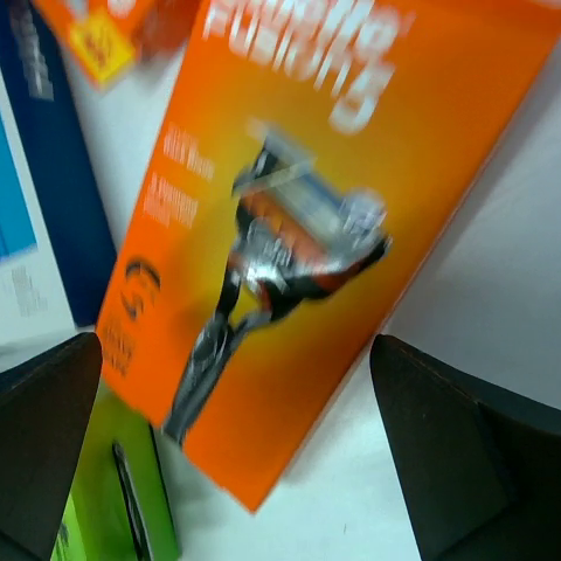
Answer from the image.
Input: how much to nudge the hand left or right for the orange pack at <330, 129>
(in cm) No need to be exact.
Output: right 3 cm
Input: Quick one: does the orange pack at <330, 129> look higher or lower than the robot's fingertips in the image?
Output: higher
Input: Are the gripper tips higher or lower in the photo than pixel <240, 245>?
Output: lower
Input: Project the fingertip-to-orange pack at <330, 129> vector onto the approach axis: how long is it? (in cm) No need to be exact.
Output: 4 cm
